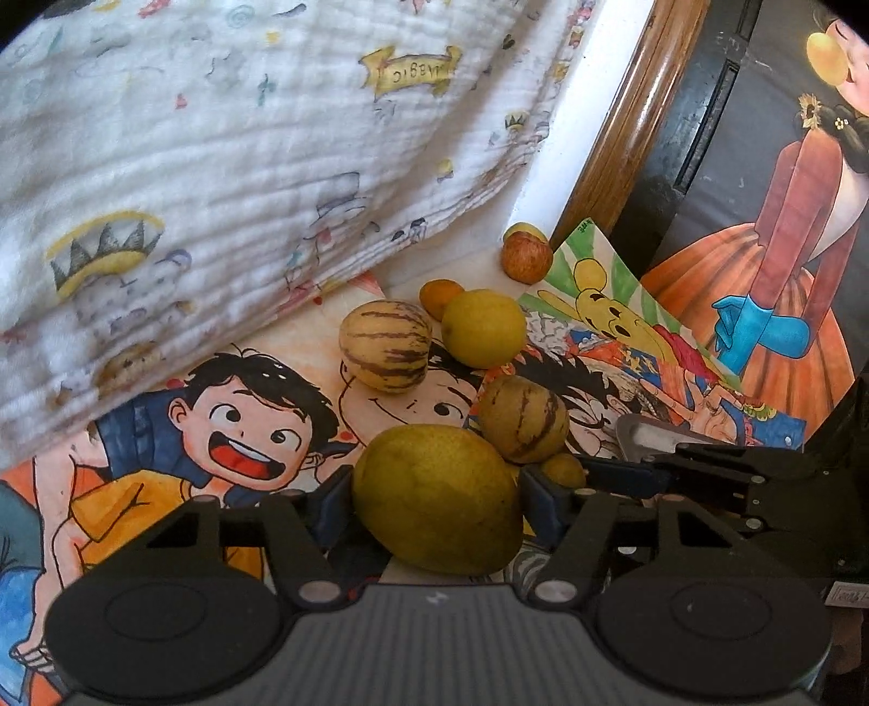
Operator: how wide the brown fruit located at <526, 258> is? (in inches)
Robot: 2.5 in
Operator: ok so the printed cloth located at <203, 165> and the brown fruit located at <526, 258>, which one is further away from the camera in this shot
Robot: the brown fruit
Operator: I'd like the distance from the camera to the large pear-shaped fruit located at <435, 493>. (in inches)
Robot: 4.8 in
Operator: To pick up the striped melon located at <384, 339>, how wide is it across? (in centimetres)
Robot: 4.8 cm
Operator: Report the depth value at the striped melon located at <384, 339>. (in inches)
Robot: 7.9 in
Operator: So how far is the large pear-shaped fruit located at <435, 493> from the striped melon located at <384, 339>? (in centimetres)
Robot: 10.0 cm
